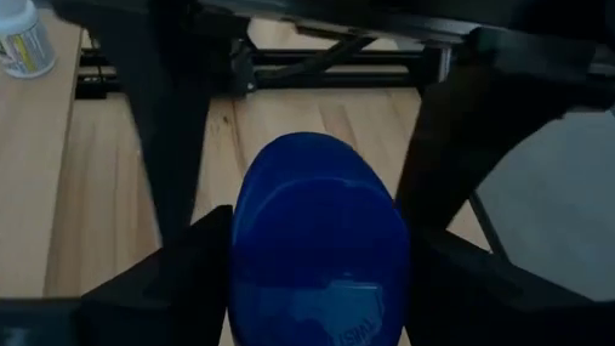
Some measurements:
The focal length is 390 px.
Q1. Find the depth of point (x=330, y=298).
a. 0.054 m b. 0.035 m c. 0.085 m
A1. c. 0.085 m

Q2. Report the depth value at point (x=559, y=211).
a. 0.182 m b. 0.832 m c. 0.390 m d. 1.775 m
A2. d. 1.775 m

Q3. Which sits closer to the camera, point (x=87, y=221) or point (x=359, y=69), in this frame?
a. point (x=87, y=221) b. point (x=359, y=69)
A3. a. point (x=87, y=221)

